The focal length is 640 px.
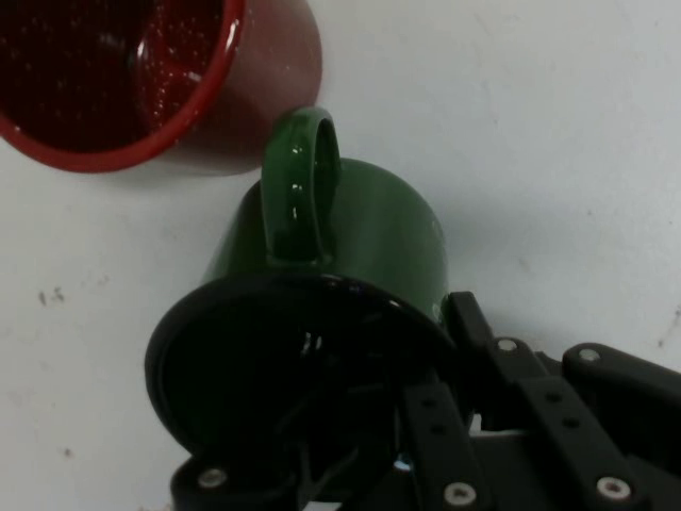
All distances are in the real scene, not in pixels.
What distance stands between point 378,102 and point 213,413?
0.139 meters

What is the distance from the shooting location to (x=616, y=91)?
236 mm

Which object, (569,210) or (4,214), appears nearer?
(569,210)

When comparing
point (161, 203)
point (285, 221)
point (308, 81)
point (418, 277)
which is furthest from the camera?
point (161, 203)

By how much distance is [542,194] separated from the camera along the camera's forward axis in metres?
0.244

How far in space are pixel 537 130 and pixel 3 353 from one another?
0.861ft

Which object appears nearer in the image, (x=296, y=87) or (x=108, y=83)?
(x=296, y=87)

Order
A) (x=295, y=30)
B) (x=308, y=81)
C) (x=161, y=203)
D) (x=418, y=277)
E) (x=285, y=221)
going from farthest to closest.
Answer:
1. (x=161, y=203)
2. (x=308, y=81)
3. (x=295, y=30)
4. (x=418, y=277)
5. (x=285, y=221)

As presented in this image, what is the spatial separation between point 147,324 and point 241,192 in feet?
0.245

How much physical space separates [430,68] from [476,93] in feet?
0.067

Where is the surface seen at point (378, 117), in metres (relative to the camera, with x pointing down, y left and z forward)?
(-0.055, -0.015, 0.259)

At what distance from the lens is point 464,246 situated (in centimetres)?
25.2

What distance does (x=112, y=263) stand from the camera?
11.54 inches

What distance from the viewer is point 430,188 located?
0.254 m

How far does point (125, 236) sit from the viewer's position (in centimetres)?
29.1

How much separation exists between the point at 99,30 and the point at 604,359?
0.221 meters

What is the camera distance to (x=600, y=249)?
0.239m

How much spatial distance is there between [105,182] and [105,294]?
5.1cm

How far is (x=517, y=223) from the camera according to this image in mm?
246

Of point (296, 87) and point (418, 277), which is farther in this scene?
point (296, 87)

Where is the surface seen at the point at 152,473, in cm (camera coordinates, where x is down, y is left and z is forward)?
(9.8, 8.5, 29.2)

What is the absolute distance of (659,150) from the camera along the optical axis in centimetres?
23.3

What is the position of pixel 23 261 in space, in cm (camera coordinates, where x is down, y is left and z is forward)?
(0.3, 14.9, 30.5)
